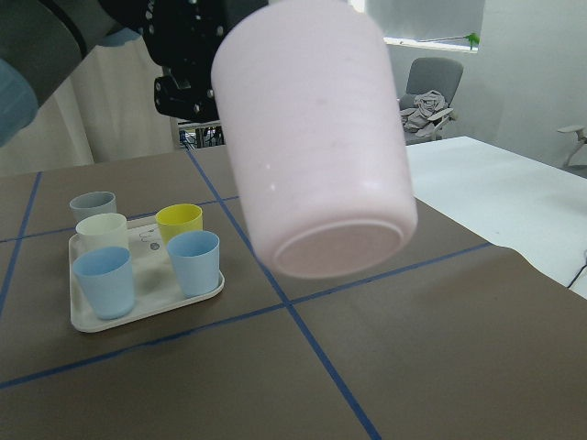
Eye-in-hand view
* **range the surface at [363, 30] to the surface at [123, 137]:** 175.4 cm.
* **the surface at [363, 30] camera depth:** 17.8 cm.
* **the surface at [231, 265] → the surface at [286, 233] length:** 57.4 cm.
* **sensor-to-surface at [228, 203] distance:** 93.9 cm.
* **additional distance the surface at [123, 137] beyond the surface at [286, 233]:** 158.6 cm.
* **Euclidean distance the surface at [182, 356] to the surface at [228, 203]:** 44.9 cm.
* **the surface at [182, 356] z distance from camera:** 54.1 cm.
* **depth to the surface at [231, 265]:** 72.4 cm.
